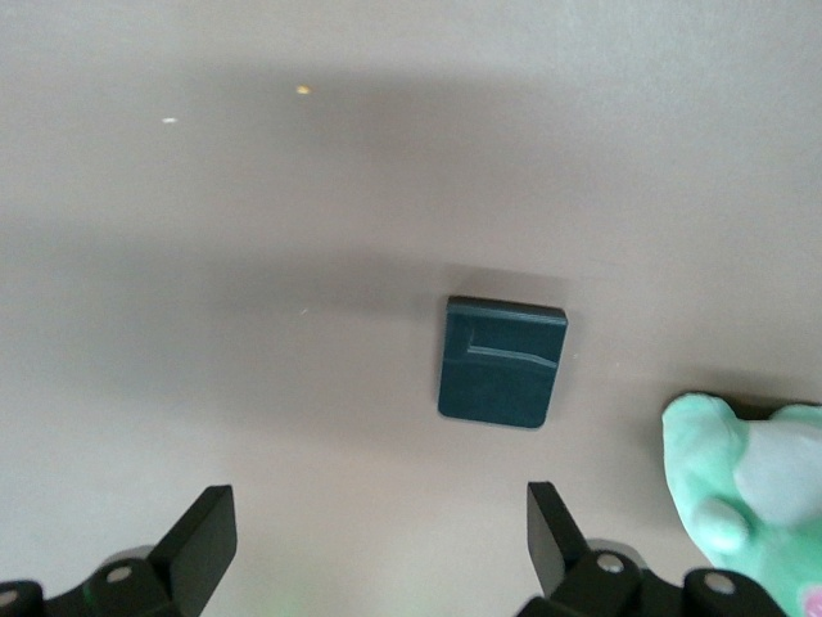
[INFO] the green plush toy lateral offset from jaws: 17.5 centimetres right.
